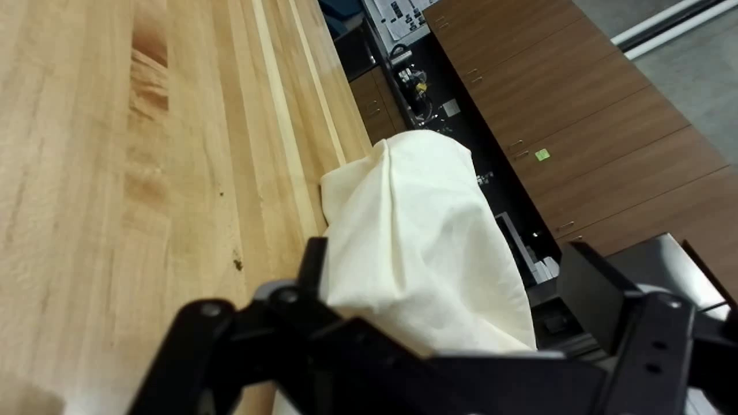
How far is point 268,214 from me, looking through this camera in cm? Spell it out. thirty-two centimetres
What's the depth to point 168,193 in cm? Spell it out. twenty-three centimetres
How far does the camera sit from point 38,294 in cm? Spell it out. fifteen centimetres
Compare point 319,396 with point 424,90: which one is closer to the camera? point 319,396
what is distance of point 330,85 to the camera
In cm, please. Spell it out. seventy-two centimetres
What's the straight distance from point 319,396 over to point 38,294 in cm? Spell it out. twelve centimetres
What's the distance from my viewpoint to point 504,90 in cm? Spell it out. three hundred fifty-one centimetres
